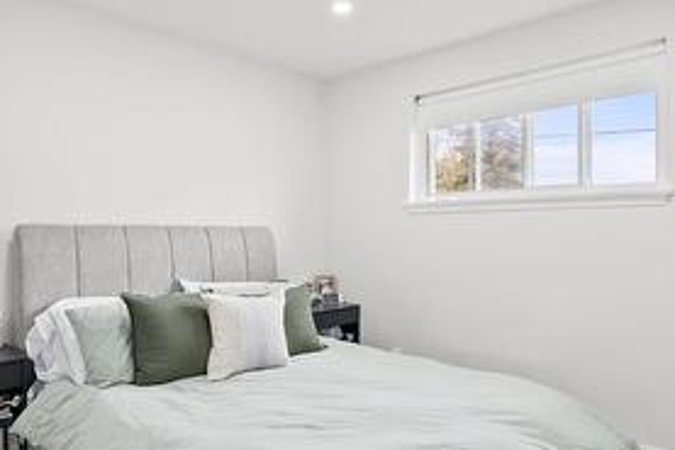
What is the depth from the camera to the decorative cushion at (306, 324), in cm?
283.2
